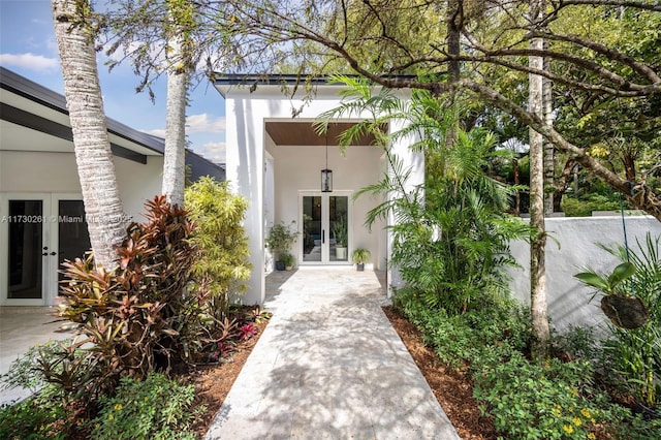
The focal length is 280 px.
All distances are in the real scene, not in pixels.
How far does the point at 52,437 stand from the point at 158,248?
5.05 ft

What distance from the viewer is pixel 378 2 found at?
309 cm

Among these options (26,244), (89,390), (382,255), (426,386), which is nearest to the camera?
(89,390)

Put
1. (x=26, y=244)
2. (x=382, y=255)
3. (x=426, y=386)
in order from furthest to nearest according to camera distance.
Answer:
(x=382, y=255) → (x=26, y=244) → (x=426, y=386)

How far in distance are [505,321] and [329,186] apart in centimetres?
629

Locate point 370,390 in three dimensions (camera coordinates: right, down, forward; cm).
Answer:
(40, 173, 288)

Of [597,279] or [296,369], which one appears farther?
[296,369]

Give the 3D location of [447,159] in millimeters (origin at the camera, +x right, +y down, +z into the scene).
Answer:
(1593, -821, 3863)

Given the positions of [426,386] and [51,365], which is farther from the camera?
[426,386]

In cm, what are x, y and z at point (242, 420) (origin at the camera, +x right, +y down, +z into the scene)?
(-77, 175, 248)

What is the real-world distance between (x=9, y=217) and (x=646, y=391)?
9868 millimetres

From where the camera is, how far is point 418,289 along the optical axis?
4.61 m

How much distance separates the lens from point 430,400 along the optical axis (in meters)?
2.74

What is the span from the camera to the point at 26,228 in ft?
19.1

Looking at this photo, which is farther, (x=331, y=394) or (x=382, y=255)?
(x=382, y=255)

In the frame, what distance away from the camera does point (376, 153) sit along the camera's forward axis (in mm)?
9625

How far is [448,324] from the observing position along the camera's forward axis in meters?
3.60

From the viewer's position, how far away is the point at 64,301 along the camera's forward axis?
7.68ft

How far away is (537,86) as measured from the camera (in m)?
3.38

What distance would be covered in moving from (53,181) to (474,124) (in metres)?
13.1

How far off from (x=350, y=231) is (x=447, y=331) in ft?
21.0

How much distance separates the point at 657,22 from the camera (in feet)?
16.9

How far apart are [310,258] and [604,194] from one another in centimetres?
961
